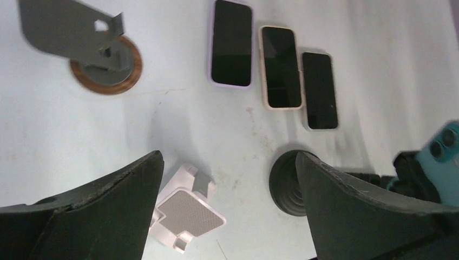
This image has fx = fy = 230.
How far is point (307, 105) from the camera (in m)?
0.42
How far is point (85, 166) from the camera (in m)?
0.31
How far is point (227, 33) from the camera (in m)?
0.39
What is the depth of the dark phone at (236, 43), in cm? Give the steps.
Actual size ~ 6.7 cm
Edge pixels: (213, 42), (252, 44)
Size in the image = sqrt((252 - 213)**2 + (44 - 42)**2) = 39 px
Depth = focal length * actual size / size in the image = 230 * 6.7 / 39 = 39.5 cm
